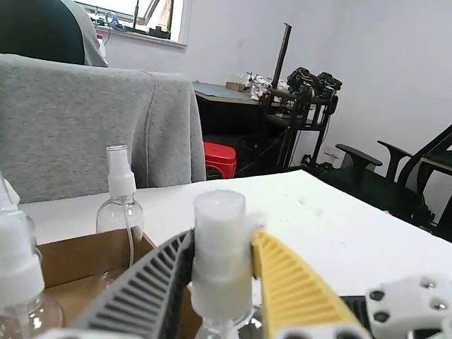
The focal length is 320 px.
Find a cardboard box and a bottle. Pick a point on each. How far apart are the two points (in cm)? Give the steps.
Cardboard box: pixel (73, 261), depth: about 32.5 cm
Bottle: pixel (120, 213), depth: about 31.3 cm
Gap in the image plane: about 7.2 cm
Depth gap = 32.5 - 31.3 = 1.2 cm
Distance = sqrt(gap in the image plane^2 + depth gap^2) = sqrt(7.2^2 + 1.2^2) = 7.3 cm
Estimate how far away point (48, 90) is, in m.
0.424
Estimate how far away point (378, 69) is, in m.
2.438
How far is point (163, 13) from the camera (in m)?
2.292
